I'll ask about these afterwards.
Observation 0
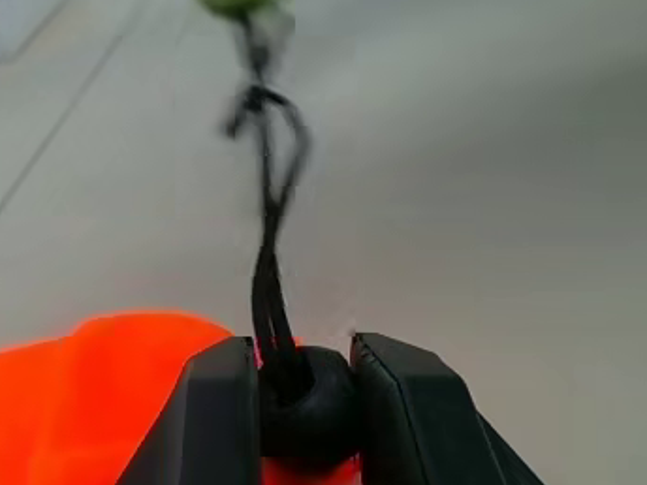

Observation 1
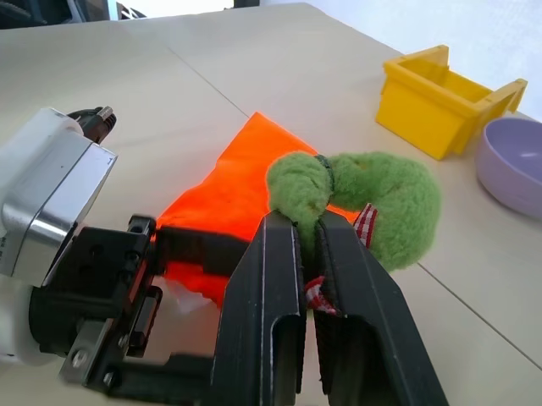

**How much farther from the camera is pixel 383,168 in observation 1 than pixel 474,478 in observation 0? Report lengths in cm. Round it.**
4 centimeters

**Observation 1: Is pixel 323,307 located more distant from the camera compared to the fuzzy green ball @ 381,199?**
No

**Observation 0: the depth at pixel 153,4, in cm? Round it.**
Approx. 41 centimeters

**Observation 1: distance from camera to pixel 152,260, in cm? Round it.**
Approx. 17 centimeters

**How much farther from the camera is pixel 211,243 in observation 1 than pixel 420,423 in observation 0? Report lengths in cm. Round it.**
10 centimeters

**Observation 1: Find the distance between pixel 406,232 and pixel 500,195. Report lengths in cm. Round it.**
Approx. 32 centimeters

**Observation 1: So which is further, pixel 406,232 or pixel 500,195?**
Pixel 500,195

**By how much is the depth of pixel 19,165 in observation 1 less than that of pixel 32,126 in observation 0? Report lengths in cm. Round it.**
26 centimeters

